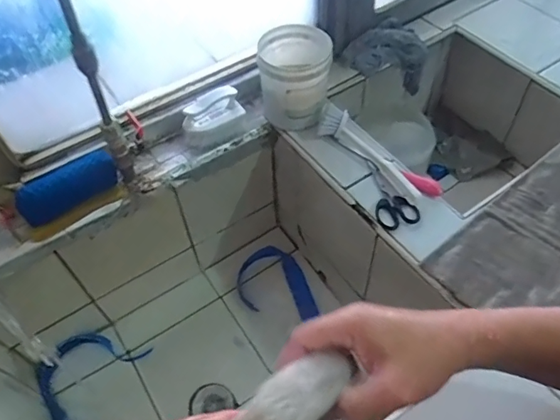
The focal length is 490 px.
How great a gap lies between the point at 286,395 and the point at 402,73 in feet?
2.371

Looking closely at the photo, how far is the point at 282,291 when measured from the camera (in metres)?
0.955

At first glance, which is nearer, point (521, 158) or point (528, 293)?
point (528, 293)

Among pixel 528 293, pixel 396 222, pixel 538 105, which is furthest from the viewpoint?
pixel 538 105

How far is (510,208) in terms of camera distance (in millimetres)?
685

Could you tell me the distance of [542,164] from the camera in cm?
73.2

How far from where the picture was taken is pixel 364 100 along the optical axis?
0.908 m

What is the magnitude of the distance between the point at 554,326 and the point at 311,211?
1.712 ft

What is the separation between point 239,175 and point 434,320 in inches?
21.86

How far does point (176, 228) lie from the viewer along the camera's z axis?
88.2cm

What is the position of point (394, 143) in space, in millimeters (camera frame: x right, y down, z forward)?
(219, -126, 927)

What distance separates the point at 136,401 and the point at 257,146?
0.499m

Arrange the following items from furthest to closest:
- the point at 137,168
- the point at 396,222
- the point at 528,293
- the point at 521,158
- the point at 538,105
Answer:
the point at 521,158 > the point at 538,105 > the point at 137,168 > the point at 396,222 > the point at 528,293

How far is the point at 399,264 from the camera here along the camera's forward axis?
0.673 m

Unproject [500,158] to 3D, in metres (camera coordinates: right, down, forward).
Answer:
(0.451, -0.106, 0.993)

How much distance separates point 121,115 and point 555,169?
25.92 inches

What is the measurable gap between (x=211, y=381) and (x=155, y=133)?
1.473 ft

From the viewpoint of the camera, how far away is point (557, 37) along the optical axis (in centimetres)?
93.4

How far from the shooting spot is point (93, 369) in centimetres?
88.4

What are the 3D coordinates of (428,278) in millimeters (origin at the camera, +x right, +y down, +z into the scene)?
(194, 89, 634)

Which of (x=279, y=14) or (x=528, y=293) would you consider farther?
(x=279, y=14)

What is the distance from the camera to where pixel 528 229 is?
2.179 ft

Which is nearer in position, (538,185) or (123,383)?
(538,185)
